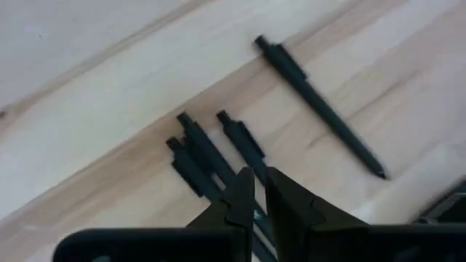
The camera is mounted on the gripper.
- Align with the black pen located at [277, 55]: left or right?
- Right
